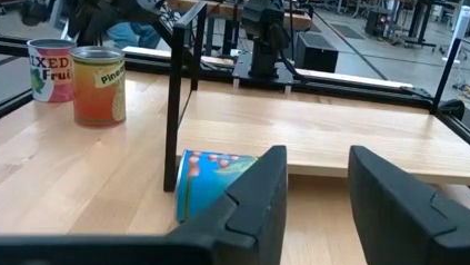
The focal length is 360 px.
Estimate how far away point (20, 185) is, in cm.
36.2
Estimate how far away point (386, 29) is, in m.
4.10
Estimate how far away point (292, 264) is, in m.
0.32
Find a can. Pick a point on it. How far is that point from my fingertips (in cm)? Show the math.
Where the fingertips would meet: pixel (324, 169), depth ≈ 10.9 cm
Can: pixel (99, 61), depth ≈ 45.9 cm
Ahead = object depth − fingertip depth = 45.9 − 10.9 = 35.0 cm
Right of the fingertips ≈ -25.2 cm
Down from the fingertips ≈ -7.7 cm
Distance = √(ahead² + right² + down²) = √(35.0² + (-25.2)² + (-7.7)²) = 43.8 cm
